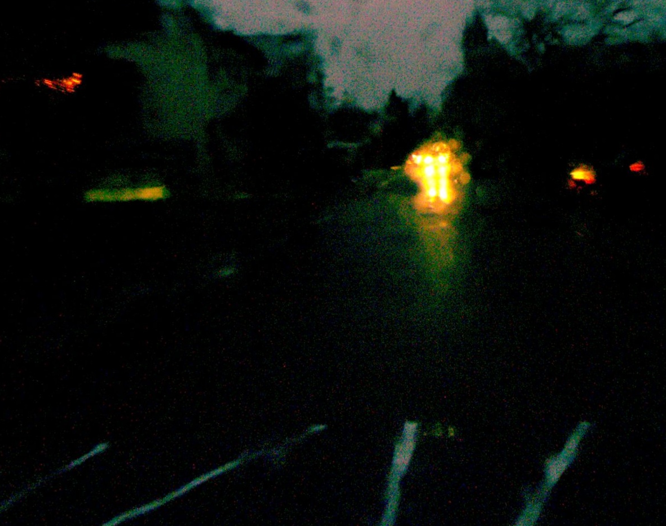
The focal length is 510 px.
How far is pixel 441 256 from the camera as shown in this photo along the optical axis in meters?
8.35

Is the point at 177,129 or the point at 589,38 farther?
the point at 589,38

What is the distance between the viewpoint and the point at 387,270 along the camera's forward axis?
25.4 feet

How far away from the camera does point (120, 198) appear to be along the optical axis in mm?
16098

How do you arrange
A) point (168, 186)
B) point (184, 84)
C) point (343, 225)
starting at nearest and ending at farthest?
point (343, 225) < point (168, 186) < point (184, 84)

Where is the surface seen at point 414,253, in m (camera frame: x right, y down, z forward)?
(1.39, -0.14, 8.79)

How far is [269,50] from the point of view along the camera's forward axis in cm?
3668

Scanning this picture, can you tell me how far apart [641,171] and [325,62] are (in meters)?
17.6

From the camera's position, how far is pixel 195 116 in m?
19.2

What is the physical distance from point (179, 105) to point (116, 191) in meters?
4.80

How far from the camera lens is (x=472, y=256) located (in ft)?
26.9

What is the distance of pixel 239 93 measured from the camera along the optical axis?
24500 mm

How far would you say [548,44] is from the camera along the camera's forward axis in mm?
25492

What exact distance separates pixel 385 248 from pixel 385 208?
661 cm

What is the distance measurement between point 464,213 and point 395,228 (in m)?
2.86

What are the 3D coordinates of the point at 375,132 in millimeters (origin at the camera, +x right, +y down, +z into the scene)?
(4885, -15184, 59134)

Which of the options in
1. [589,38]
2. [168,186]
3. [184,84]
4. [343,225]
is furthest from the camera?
[589,38]

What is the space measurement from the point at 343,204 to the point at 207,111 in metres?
7.10

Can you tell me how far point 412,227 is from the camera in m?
11.9

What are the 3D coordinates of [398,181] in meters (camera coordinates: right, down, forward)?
(3.86, -4.72, 29.97)

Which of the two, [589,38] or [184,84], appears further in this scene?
[589,38]

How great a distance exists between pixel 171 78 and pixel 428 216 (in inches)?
448
